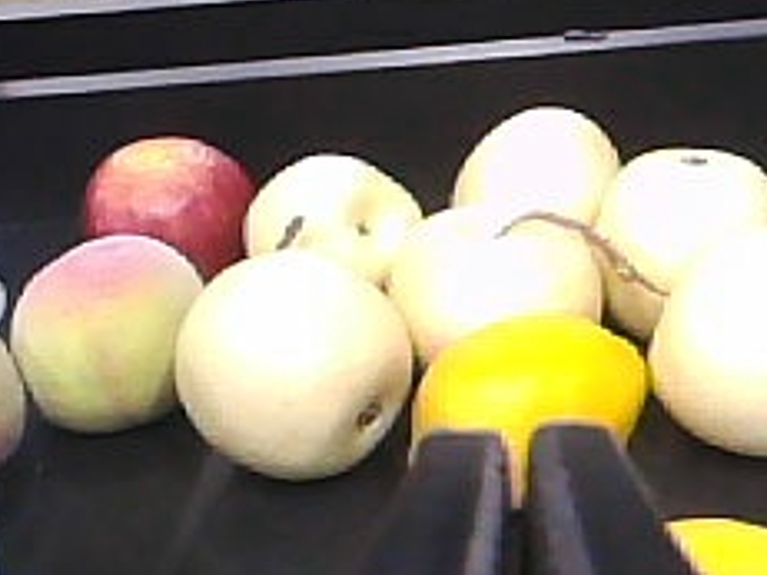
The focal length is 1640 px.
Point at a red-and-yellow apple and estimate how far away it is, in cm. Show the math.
Position in the image: (94, 320)
Opposite edges: (76, 428), (122, 234)
Size in pixels = √((122 − 76)² + (428 − 234)²) = 199 px
True size ≈ 7.8 cm
Depth = focal length × true size / size in pixels = 1640 × 7.8 / 199 = 64.3 cm
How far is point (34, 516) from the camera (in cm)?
60.5
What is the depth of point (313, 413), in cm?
57.6
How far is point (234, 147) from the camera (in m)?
0.821
